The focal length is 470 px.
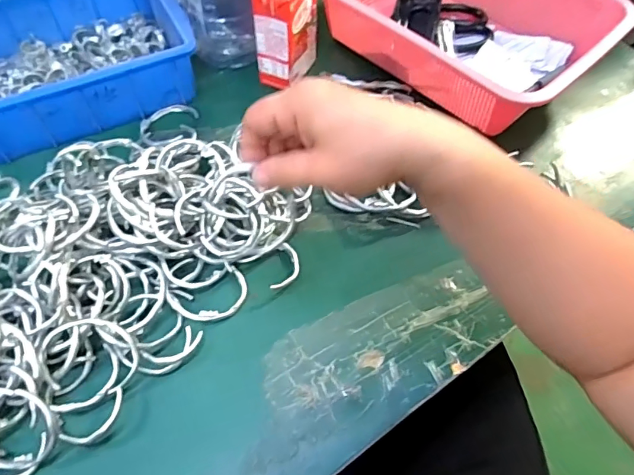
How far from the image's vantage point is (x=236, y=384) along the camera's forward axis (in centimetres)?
35.4

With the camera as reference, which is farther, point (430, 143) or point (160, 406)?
point (160, 406)

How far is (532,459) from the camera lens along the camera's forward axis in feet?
1.53

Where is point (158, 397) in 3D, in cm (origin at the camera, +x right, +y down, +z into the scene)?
(-12.2, 12.3, 34.8)

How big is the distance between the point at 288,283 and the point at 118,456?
0.18 m

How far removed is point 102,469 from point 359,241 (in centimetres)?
27.2

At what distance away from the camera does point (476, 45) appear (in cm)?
52.7

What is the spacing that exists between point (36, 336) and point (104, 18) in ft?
1.33

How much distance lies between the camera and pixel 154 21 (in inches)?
22.25

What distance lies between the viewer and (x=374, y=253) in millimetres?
423

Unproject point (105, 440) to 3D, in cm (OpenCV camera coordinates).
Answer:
(-15.3, 14.7, 32.7)

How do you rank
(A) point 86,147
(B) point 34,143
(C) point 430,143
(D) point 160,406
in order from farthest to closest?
1. (B) point 34,143
2. (A) point 86,147
3. (D) point 160,406
4. (C) point 430,143

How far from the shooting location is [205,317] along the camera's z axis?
0.37 metres

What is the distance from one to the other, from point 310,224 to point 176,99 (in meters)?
0.21

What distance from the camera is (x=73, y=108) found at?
1.489 feet

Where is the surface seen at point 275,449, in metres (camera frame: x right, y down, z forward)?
(-0.030, 0.154, 0.331)

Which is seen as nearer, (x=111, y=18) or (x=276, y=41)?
(x=276, y=41)

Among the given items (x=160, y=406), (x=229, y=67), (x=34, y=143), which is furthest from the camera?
(x=229, y=67)

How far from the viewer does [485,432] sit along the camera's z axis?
43.9 centimetres

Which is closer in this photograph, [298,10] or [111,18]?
[298,10]

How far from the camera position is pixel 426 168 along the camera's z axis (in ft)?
0.85

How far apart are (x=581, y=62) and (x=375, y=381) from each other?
13.44 inches

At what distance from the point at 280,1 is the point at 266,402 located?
36.2 centimetres
